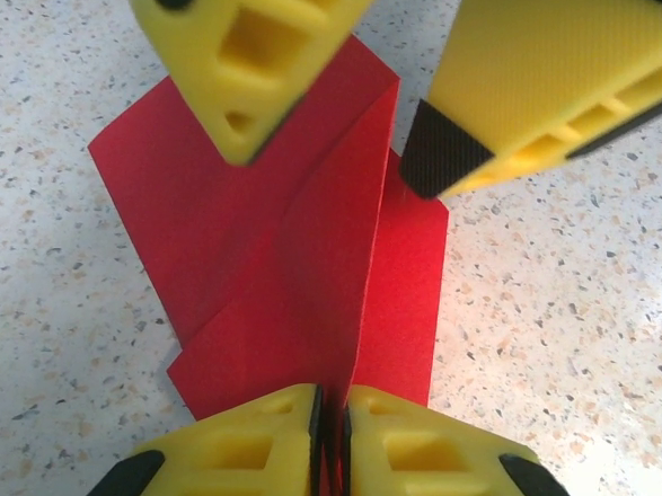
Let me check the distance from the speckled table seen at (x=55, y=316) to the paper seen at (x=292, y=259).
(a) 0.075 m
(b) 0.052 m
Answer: (a) 0.075 m
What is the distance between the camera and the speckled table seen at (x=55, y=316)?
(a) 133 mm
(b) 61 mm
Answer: (a) 133 mm
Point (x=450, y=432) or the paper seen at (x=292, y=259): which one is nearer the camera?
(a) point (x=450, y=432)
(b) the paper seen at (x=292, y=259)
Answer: (a) point (x=450, y=432)
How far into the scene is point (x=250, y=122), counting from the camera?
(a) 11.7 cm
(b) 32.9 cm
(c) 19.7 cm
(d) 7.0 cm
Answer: (d) 7.0 cm
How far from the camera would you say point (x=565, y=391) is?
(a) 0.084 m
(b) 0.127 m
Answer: (b) 0.127 m
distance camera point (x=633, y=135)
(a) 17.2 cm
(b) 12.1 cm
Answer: (a) 17.2 cm
